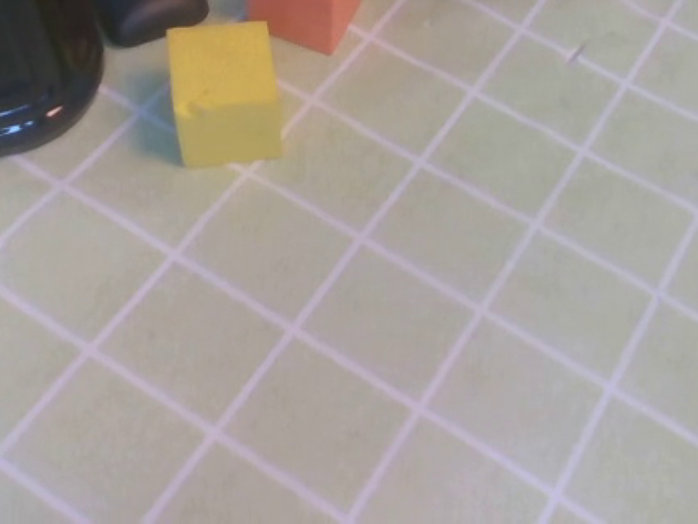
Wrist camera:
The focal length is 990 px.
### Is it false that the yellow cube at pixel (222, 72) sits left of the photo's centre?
no

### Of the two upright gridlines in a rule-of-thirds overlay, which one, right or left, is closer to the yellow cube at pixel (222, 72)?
left

